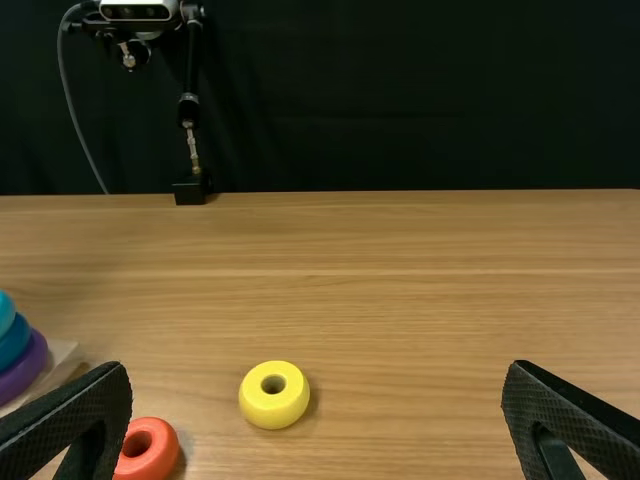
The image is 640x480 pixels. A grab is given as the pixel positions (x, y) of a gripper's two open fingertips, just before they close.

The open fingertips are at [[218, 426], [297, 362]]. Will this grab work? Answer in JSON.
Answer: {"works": true}

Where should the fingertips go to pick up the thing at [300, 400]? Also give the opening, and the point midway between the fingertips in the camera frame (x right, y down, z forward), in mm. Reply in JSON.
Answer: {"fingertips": [[224, 411], [324, 393]], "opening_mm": 71, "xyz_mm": [-27, 114, 273]}

